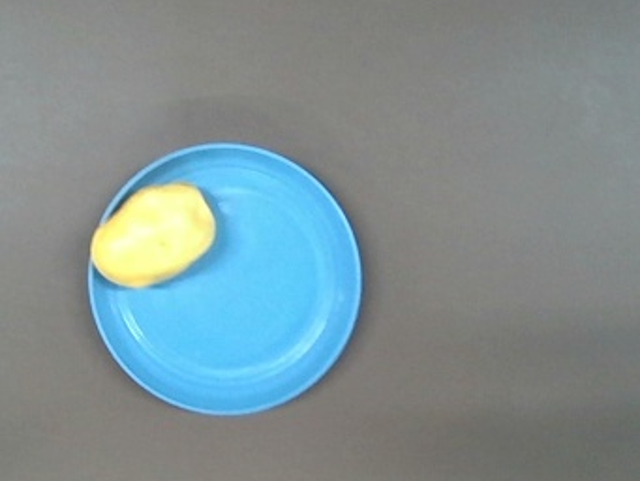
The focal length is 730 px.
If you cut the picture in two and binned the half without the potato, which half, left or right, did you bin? right
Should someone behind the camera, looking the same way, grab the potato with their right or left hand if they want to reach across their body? right
